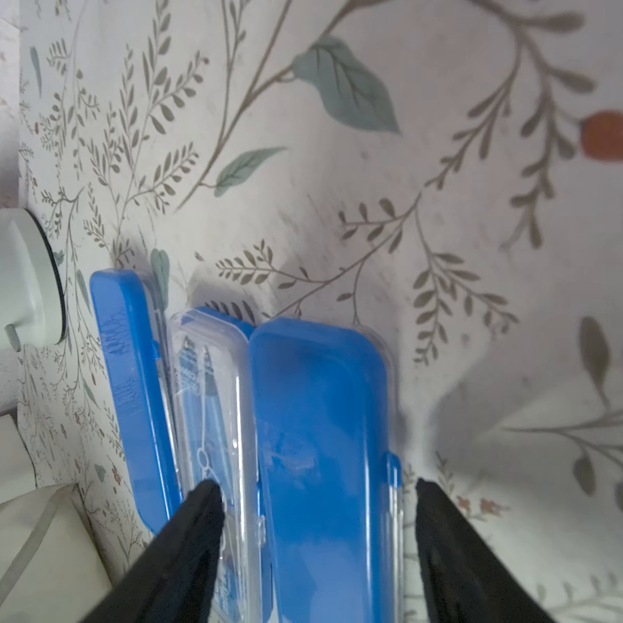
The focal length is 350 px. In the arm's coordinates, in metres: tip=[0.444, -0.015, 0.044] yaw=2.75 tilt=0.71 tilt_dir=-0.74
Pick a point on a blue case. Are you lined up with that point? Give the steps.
Blue case: pixel (320, 398)
Spot straight below the gripper: (345, 480)
Gap right in the picture ~ -0.009 m
Gap up in the picture ~ 0.022 m
Picture right, in the arm's axes = (cos(yaw), sin(yaw)) = (cos(2.75), sin(2.75)) = (-0.924, 0.382)
Picture up, in the arm's axes = (-sin(yaw), cos(yaw)) = (-0.382, -0.924)
Move = gap right * picture right + gap up * picture up = -0.009 * (-0.924, 0.382) + 0.022 * (-0.382, -0.924) = (0.000, -0.024) m
New position = tip + move = (0.444, -0.015) + (0.000, -0.024) = (0.444, -0.039) m
Distance to move = sqrt(0.000**2 + (-0.024)**2) = 0.024 m
Lined up (within 0.02 m)? 0.024 >= 0.02, so no
